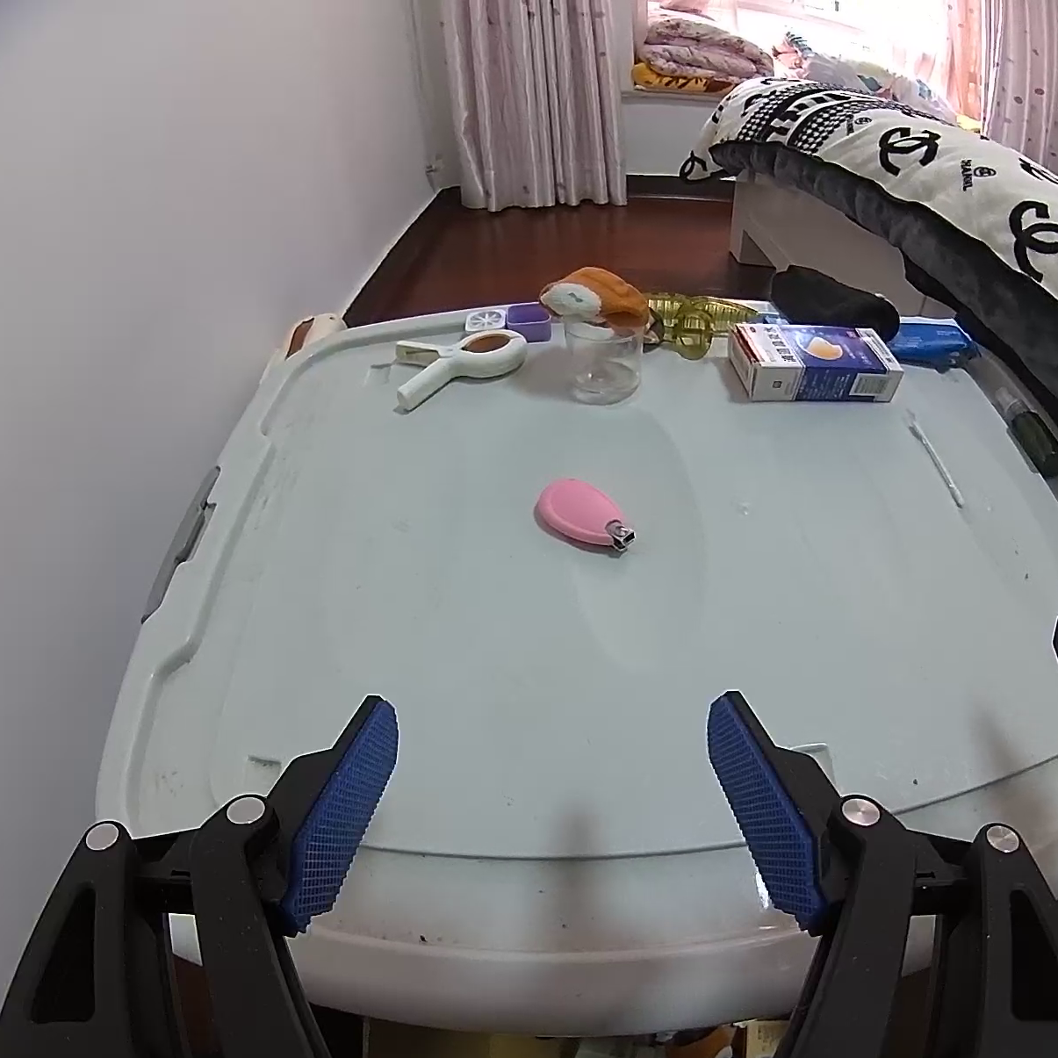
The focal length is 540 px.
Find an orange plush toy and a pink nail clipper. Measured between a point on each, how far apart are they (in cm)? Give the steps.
Orange plush toy: pixel (593, 295), depth ≈ 27.9 cm
Pink nail clipper: pixel (573, 509), depth ≈ 26.6 cm
Gap in the image plane ≈ 12.7 cm
Depth gap = 27.9 − 26.6 = 1.3 cm
Straight-line distance = √(gap in the image plane² + depth gap²) = √(12.7² + 1.3²) = 12.8 cm
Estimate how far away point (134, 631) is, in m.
0.481
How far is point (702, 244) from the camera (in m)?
1.384
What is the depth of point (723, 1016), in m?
0.132
